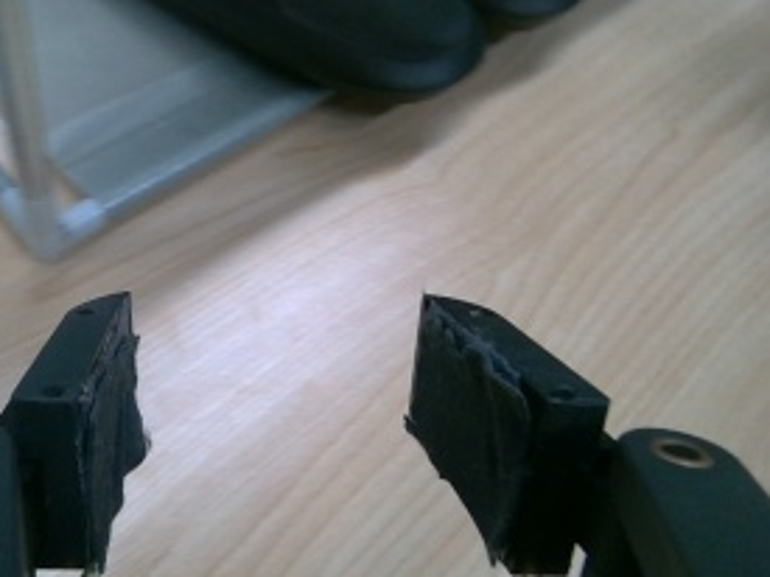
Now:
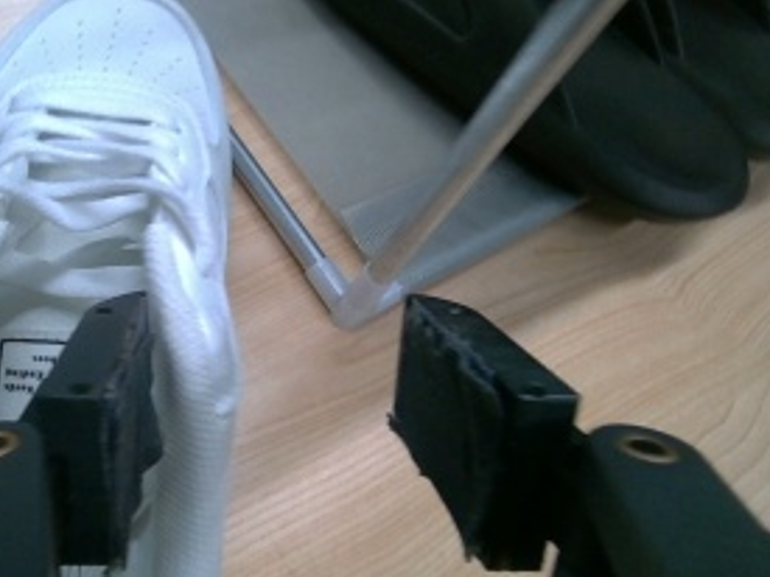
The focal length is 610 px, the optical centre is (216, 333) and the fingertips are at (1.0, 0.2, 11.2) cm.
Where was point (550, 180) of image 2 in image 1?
[287, 77]
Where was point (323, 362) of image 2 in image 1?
[19, 301]
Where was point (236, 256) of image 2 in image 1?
out of view
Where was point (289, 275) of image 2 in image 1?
out of view
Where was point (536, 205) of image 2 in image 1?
[270, 104]
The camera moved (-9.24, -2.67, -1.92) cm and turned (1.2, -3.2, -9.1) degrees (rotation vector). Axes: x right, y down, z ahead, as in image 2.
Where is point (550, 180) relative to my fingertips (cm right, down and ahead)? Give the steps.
Same point in image 1: (287, 77)
Lens distortion: small
With the camera's turn undone = (287, 77) rotated by (-1.2, 3.2, 9.1) degrees = (360, 107)
Disparity in x = 360 - 550 = -190 px
Pixels from centre = 360 - 216 = 144 px
Depth = (focal length * move right - pixels from centre * move ahead) / disparity = (610 * (-9.24) - 144 * (-1.92)) / (-190) = (-5636.4 - (-276.48)) / (-190) = -5359.92 / (-190) = 28.2 cm
Right of the camera ~ 15.6 cm
Down from the camera ~ -7.1 cm
From the fingertips = (right, down, depth) - fingertips = (15.6, -7.1, 28.2) - (1.0, 0.2, 11.2) = (14.6, -7.3, 17.0) cm
Between the fingers? no
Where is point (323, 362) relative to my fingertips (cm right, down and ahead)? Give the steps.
Same point in image 1: (19, 301)
Lens distortion: small
With the camera's turn undone = (19, 301) rotated by (-1.2, 3.2, 9.1) degrees = (62, 287)
Disparity in x = 62 - 323 = -261 px
Pixels from centre = 62 - 216 = -154 px
Depth = (focal length * move right - pixels from centre * move ahead) / disparity = (610 * (-9.24) - (-154) * (-1.92)) / (-261) = (-5636.4 - 295.68) / (-261) = -5932.08 / (-261) = 22.7 cm
Right of the camera = (x - centre x) * depth / focal length = (323 - 216) * 22.7 / 610 = 4.0 cm
Down from the camera = (y - centre y) * depth / focal length = (362 - 333) * 22.7 / 610 = 1.1 cm
From the fingertips = (right, down, depth) - fingertips = (4.0, 1.1, 22.7) - (1.0, 0.2, 11.2) = (3.0, 0.9, 11.5) cm
Between the fingers? no
